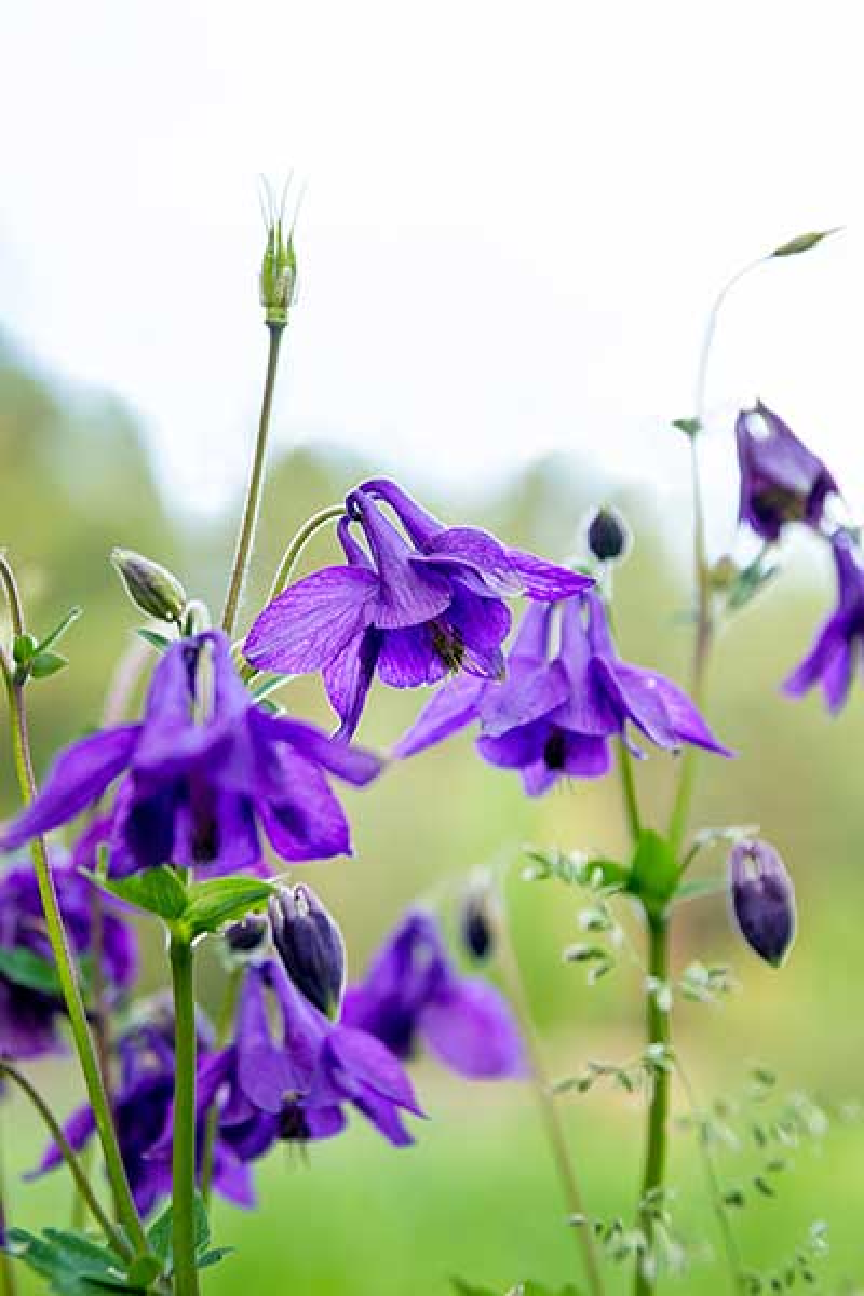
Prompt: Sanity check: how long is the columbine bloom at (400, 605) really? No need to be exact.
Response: Roughly 48 millimetres

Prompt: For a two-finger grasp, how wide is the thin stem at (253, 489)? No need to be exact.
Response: Roughly 2 millimetres

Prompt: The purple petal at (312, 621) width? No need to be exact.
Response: Roughly 11 millimetres

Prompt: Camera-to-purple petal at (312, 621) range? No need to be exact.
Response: Roughly 370 millimetres

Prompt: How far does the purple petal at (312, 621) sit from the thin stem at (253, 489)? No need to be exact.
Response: Roughly 21 millimetres

